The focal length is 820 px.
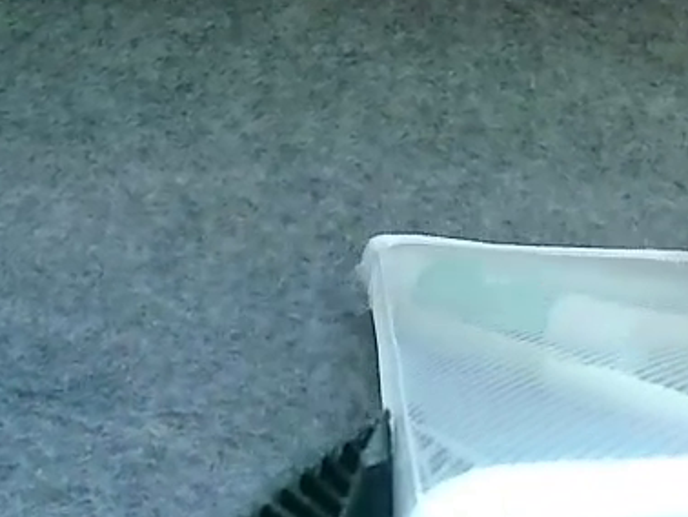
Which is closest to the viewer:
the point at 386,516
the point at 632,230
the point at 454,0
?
the point at 386,516

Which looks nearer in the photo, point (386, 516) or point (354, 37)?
point (386, 516)

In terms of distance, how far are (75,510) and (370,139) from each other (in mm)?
183

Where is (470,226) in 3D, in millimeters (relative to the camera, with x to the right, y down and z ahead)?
(51, -13, 329)

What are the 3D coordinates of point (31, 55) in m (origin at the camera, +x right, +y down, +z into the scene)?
(-0.131, -0.085, 0.371)

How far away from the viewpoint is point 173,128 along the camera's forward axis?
352 mm

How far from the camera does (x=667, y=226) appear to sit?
1.086ft

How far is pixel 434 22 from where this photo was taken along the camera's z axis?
390 millimetres

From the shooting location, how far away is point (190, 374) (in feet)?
0.964

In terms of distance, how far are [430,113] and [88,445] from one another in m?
0.192

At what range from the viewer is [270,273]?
0.316 m

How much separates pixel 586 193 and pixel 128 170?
186 millimetres

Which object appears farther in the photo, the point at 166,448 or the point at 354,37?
the point at 354,37

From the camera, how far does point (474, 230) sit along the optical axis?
1.078 feet

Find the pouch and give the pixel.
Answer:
[661, 408]

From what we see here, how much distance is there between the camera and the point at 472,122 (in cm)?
35.8

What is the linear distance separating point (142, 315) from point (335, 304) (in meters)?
0.069

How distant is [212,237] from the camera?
1.065 feet
